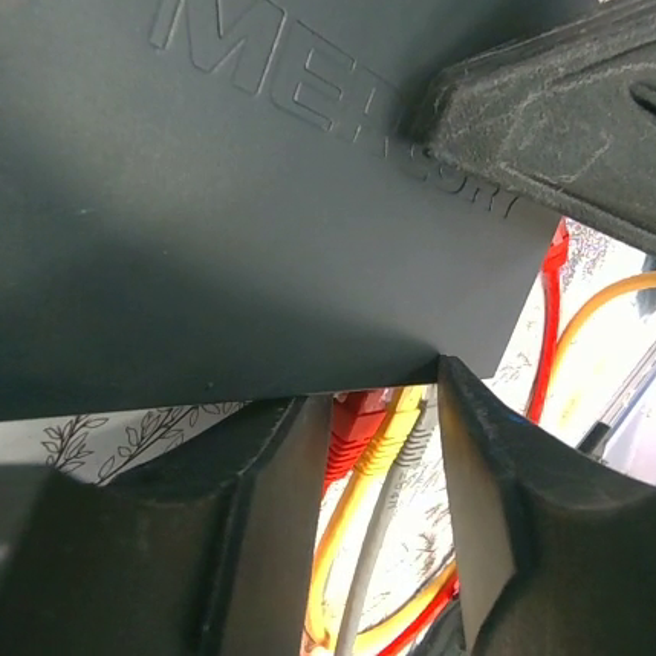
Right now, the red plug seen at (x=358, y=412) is 0.012 m from the gripper tips.
